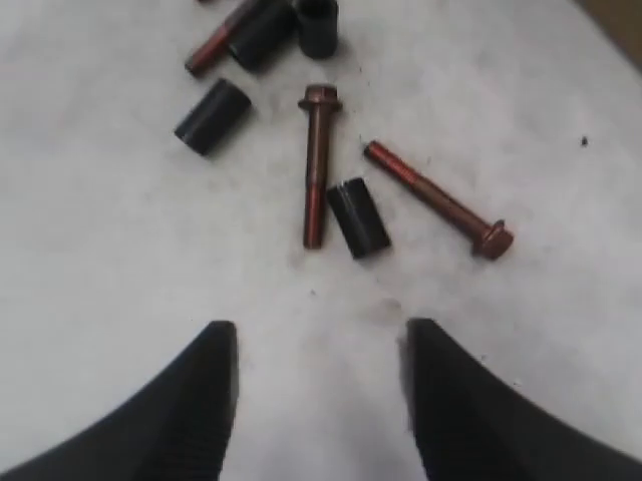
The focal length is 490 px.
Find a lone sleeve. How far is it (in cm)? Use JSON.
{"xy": [212, 116], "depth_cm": 21.2}
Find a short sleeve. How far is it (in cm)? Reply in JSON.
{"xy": [359, 215], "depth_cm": 20.9}
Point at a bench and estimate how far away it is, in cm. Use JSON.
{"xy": [99, 250], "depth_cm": 22.0}
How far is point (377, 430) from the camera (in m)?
0.21
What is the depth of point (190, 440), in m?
0.08
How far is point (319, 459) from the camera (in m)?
0.21
